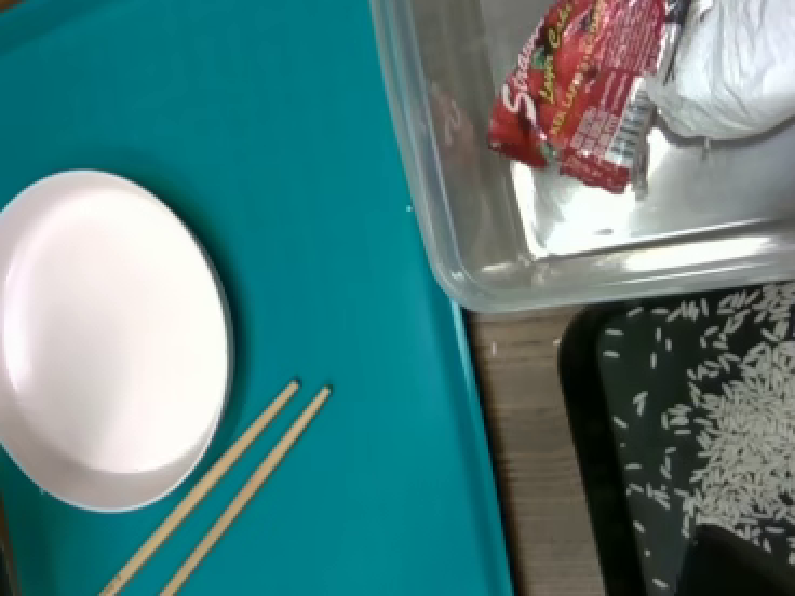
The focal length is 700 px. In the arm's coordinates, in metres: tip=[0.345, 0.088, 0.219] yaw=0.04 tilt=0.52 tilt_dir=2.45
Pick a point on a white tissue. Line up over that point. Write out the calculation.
White tissue: at (774, 39)
Spot straight below the gripper: (547, 342)
Gap right in the image ≈ 0.073 m
Gap up in the image ≈ 0.109 m
Image right, in the arm's axes = (cos(yaw), sin(yaw)) = (cos(0.04), sin(0.04)) = (0.999, 0.040)
Image up, in the arm's axes = (-sin(yaw), cos(yaw)) = (-0.040, 0.999)
Move = gap right · image right + gap up · image up = 0.073 · (0.999, 0.040) + 0.109 · (-0.040, 0.999) = (0.069, 0.112) m
Goal = tip + move = (0.345, 0.088) + (0.069, 0.112) = (0.414, 0.200) m
Length of the move = √(0.069² + 0.112²) = 0.132 m
Lined up already (within 0.02 m)? 0.132 ≥ 0.02, so no
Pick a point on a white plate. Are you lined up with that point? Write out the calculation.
White plate: at (98, 324)
Spot straight below the gripper: (547, 342)
Gap right in the image ≈ -0.250 m
Gap up in the image ≈ -0.007 m (as if seen from straight overhead; perspective puts the point's pixel above the landing spot)
Image right, in the arm's axes = (cos(yaw), sin(yaw)) = (cos(0.04), sin(0.04)) = (0.999, 0.040)
Image up, in the arm's axes = (-sin(yaw), cos(yaw)) = (-0.040, 0.999)
Move = gap right · image right + gap up · image up = -0.250 · (0.999, 0.040) + (-0.007) · (-0.040, 0.999) = (-0.249, -0.017) m
Goal = tip + move = (0.345, 0.088) + (-0.249, -0.017) = (0.096, 0.071) m
Length of the move = √((-0.249)² + (-0.017)²) = 0.250 m
Lined up (within 0.02 m)? 0.250 ≥ 0.02, so no
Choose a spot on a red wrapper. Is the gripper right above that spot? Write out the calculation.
Red wrapper: at (573, 109)
Spot straight below the gripper: (547, 342)
Gap right in the image ≈ 0.010 m
Gap up in the image ≈ 0.095 m
Image right, in the arm's axes = (cos(yaw), sin(yaw)) = (cos(0.04), sin(0.04)) = (0.999, 0.040)
Image up, in the arm's axes = (-sin(yaw), cos(yaw)) = (-0.040, 0.999)
Move = gap right · image right + gap up · image up = 0.010 · (0.999, 0.040) + 0.095 · (-0.040, 0.999) = (0.006, 0.095) m
Goal = tip + move = (0.345, 0.088) + (0.006, 0.095) = (0.351, 0.183) m
Length of the move = √(0.006² + 0.095²) = 0.095 m
Lined up (within 0.02 m)? 0.095 ≥ 0.02, so no
